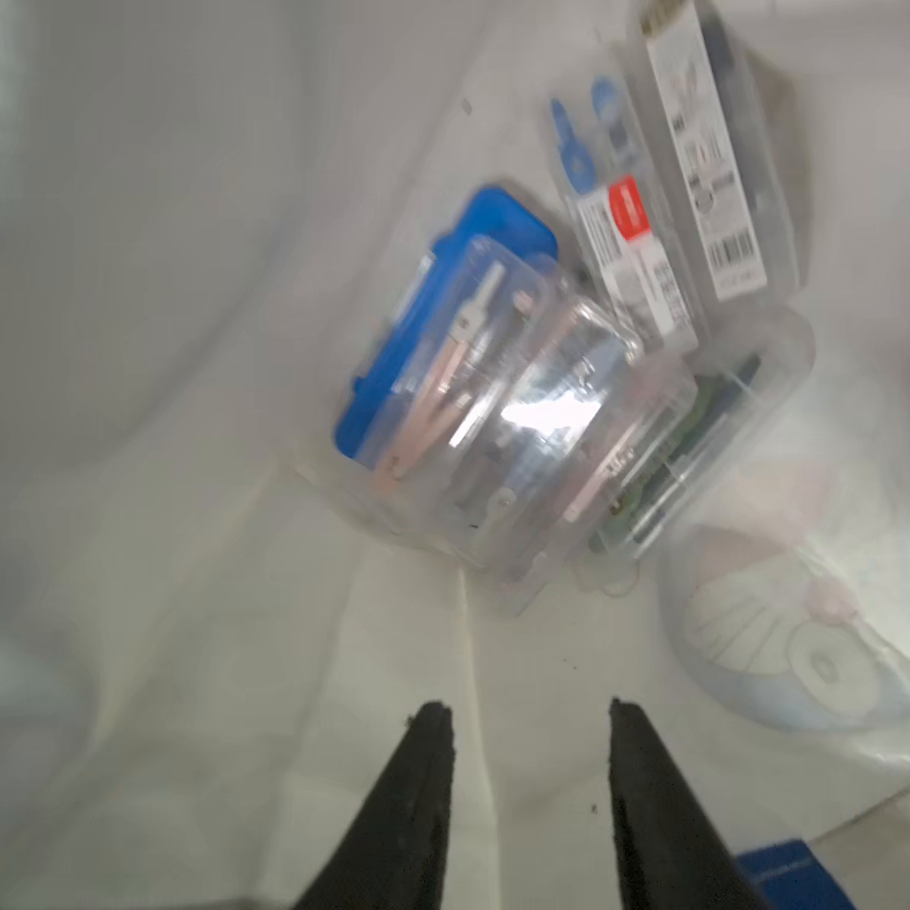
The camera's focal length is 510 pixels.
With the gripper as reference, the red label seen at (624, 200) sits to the right.
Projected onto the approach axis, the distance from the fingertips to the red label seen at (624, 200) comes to 0.173 meters.
